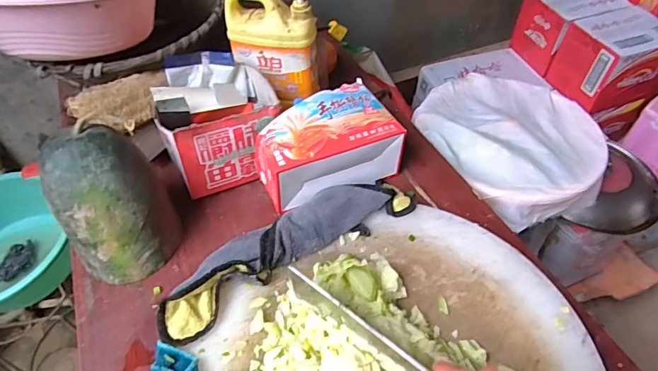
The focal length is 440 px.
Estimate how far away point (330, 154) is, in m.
0.647
